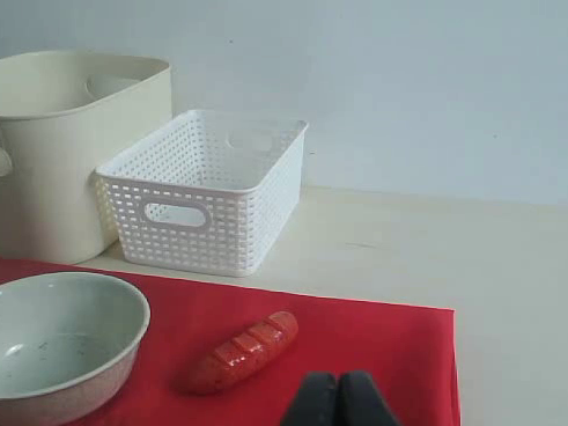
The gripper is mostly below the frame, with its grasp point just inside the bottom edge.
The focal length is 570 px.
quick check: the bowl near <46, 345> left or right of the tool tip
Left.

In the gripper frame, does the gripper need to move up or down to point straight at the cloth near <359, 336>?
Down.

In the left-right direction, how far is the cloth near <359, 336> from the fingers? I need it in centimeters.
2.1cm right.

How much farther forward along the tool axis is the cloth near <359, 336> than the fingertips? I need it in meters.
About 0.281m.

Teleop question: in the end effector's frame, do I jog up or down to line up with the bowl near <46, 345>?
Down.

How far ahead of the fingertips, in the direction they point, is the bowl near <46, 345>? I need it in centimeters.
About 26.1cm.

